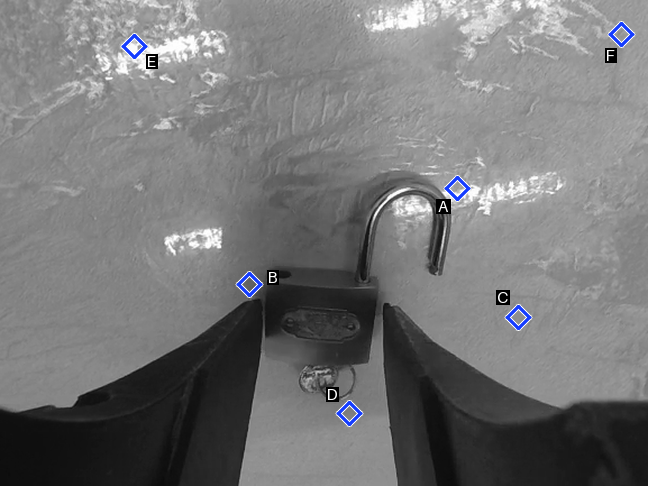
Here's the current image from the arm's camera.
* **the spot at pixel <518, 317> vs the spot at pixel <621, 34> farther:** the spot at pixel <518, 317>
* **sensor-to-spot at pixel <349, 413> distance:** 178 mm
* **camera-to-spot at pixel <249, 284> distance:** 154 mm
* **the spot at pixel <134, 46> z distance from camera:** 124 mm
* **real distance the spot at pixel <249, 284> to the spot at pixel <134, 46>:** 81 mm
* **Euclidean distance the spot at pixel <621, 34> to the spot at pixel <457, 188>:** 65 mm
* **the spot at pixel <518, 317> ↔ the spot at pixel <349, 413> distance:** 77 mm
